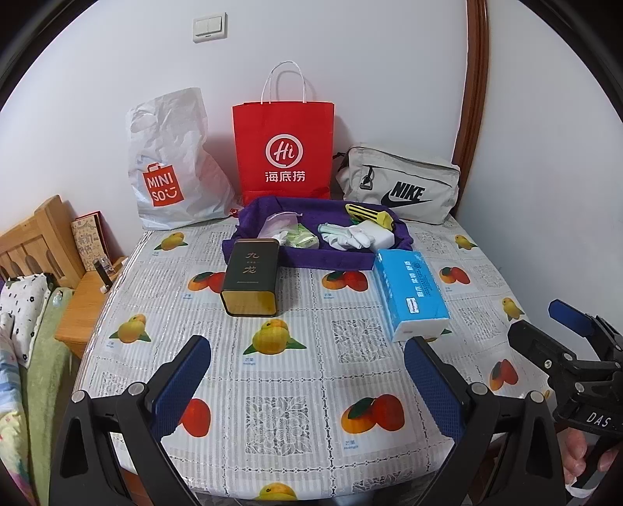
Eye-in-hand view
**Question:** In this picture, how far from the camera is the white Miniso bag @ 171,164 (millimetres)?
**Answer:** around 395 mm

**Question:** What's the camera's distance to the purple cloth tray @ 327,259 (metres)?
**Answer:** around 0.432 m

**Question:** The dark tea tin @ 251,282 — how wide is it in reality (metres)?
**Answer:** around 0.077 m

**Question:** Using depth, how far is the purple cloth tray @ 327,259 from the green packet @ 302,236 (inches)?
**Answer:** around 2.9 in

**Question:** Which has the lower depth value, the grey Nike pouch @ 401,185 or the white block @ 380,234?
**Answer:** the white block

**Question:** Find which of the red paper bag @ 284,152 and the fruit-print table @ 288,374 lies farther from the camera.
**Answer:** the red paper bag

